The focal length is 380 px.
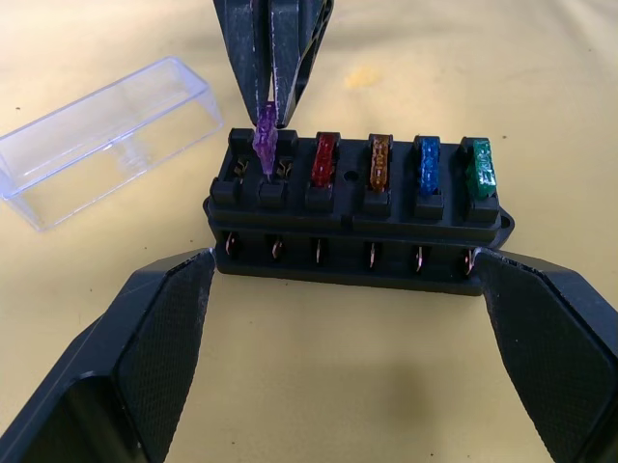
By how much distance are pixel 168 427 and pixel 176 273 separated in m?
0.029

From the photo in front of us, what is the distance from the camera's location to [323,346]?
123 mm

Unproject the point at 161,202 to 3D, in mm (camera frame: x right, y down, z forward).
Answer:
(-62, -13, 162)

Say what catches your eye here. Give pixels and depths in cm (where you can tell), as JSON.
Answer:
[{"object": "fuse box", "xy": [358, 218], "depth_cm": 11.8}, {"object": "clear cover", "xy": [101, 137]}]

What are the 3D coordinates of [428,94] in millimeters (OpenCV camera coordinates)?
(61, -70, 191)

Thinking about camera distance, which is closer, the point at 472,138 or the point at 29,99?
the point at 472,138

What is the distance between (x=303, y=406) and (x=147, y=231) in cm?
9.2

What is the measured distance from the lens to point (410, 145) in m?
0.131

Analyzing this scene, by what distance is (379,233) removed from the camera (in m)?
0.121

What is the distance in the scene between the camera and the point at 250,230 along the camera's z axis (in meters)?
0.126

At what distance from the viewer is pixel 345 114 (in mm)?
186

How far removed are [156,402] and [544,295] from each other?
74 millimetres

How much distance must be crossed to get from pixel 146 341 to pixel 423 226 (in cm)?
8.4

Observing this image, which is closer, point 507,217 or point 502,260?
point 502,260

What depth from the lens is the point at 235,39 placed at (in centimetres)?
10.6

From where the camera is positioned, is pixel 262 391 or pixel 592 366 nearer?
pixel 592 366

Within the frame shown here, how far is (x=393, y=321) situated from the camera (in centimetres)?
12.6

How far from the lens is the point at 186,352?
79 millimetres
